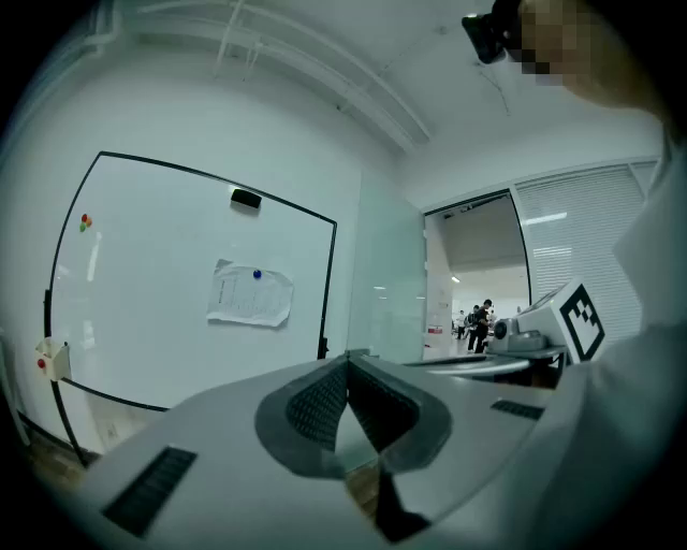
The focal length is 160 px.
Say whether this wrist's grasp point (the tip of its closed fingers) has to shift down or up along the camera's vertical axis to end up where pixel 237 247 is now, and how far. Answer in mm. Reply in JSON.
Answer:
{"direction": "up", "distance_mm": 151}

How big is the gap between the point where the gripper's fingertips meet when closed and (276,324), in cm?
56.0

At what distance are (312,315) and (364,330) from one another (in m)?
0.395

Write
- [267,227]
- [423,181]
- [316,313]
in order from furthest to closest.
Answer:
1. [423,181]
2. [316,313]
3. [267,227]

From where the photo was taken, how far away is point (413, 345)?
126.6 centimetres

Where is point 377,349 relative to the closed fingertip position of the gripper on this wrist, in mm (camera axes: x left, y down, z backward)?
(-206, 436, -879)

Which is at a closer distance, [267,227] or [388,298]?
[267,227]

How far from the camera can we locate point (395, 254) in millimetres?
1209

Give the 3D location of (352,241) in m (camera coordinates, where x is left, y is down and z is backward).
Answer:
(-0.053, -0.219, -1.041)

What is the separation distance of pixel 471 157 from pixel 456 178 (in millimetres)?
320

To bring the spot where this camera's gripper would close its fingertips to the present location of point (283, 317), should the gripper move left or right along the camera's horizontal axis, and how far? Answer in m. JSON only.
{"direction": "left", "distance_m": 0.245}

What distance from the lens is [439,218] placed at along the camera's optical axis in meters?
2.870

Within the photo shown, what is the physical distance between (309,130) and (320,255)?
1.261 meters

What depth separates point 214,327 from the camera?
0.445 m

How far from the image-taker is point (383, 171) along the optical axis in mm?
1737

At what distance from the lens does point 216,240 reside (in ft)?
1.541

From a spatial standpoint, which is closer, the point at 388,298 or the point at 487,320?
the point at 388,298

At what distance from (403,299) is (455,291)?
3146 mm

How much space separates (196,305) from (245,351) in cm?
23.2

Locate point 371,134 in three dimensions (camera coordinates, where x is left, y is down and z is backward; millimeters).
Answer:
(-373, -1904, -1782)

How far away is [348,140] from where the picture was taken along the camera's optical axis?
142.4 centimetres

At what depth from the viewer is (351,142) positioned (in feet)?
4.768

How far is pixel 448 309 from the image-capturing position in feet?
7.855

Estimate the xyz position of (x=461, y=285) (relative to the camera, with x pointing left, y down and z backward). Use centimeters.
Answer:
(-271.3, 24.5, -329.7)

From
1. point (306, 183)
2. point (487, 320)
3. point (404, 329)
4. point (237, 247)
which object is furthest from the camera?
point (487, 320)

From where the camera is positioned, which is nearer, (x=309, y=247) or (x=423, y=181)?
(x=309, y=247)

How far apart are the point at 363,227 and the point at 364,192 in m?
0.287
